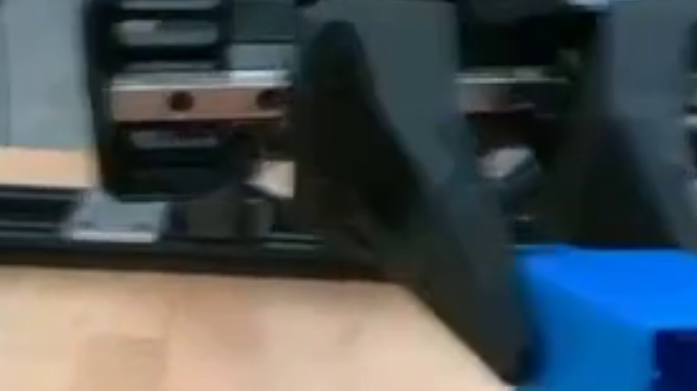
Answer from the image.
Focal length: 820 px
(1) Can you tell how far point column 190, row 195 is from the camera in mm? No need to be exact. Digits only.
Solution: 207
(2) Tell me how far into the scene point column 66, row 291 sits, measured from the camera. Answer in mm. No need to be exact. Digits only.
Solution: 452
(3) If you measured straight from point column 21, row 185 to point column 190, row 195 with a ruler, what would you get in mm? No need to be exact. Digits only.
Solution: 363
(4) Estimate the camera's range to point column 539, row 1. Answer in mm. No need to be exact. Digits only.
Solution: 194
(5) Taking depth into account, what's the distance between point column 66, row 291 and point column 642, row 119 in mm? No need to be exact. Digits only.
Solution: 361
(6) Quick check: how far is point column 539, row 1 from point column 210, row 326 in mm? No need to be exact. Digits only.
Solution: 290
